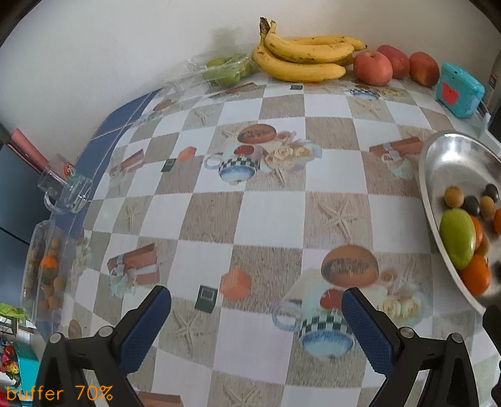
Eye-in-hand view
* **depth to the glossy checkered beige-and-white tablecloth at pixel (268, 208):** 21.0 cm.
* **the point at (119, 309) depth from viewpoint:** 19.2 cm.
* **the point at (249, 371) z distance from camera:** 13.3 cm.
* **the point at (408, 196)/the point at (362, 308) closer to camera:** The point at (362, 308).
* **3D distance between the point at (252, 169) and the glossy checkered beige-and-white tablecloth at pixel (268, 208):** 5.7 cm.
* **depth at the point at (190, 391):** 12.9 cm.
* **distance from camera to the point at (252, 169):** 24.2 cm.
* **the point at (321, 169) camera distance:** 21.7 cm.
